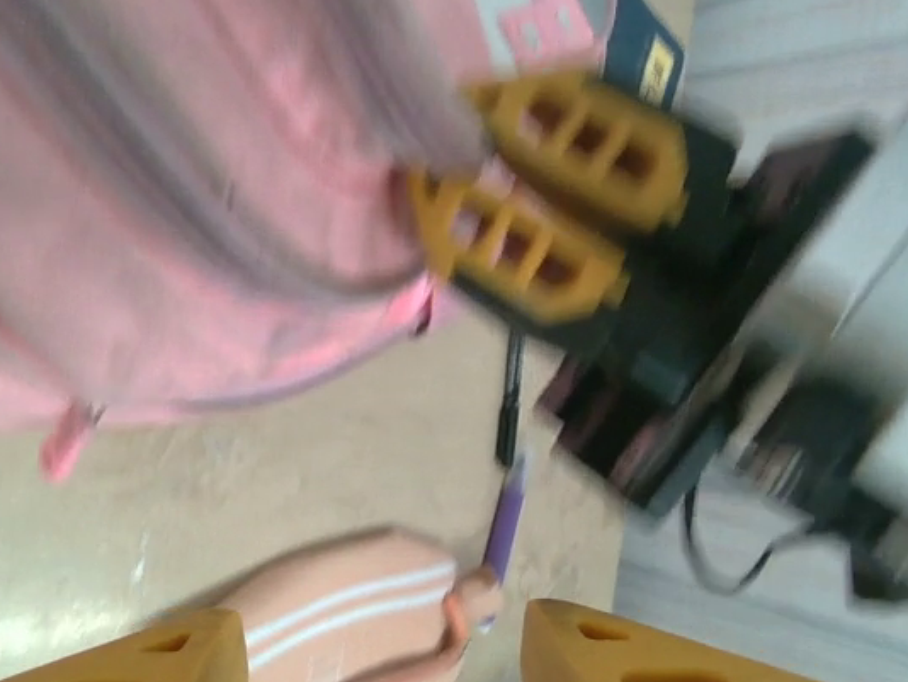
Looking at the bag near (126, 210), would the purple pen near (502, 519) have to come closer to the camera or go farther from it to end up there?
closer
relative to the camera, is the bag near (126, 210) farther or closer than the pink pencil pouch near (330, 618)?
closer
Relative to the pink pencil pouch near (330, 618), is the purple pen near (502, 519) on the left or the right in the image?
right
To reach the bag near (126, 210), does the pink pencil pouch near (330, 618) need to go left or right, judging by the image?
left
